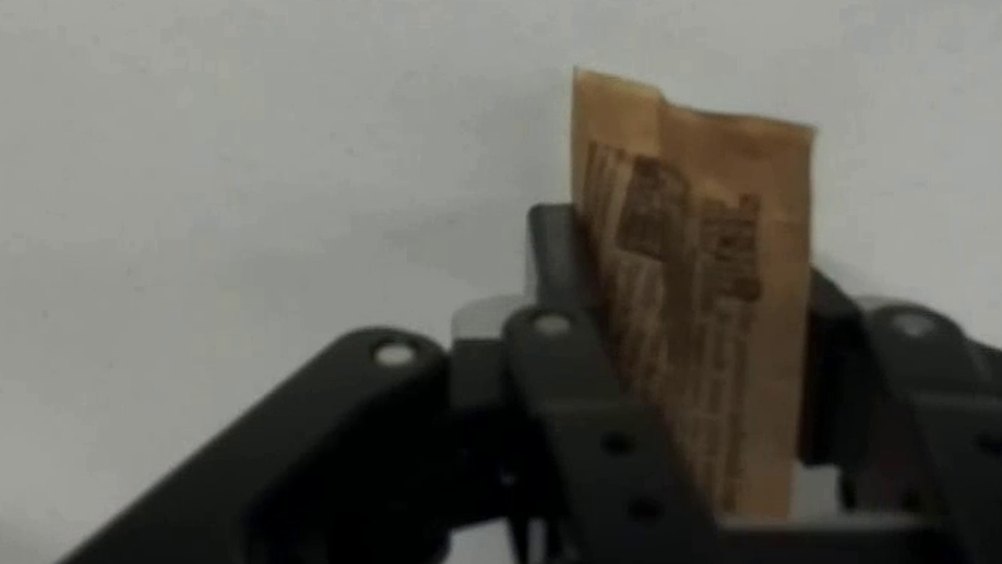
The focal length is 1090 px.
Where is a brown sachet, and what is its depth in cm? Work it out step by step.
Position in the image: (708, 281)
Edges: (601, 296), (809, 298)
Span in the image = sqrt((809 - 601)^2 + (298 - 296)^2) = 208 px
Physical span: about 2.6 cm
Depth = focal length * physical span / span in the image = 1090 * 2.6 / 208 = 13.6 cm
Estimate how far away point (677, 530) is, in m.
0.087
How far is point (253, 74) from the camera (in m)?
0.177
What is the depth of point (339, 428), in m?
0.107
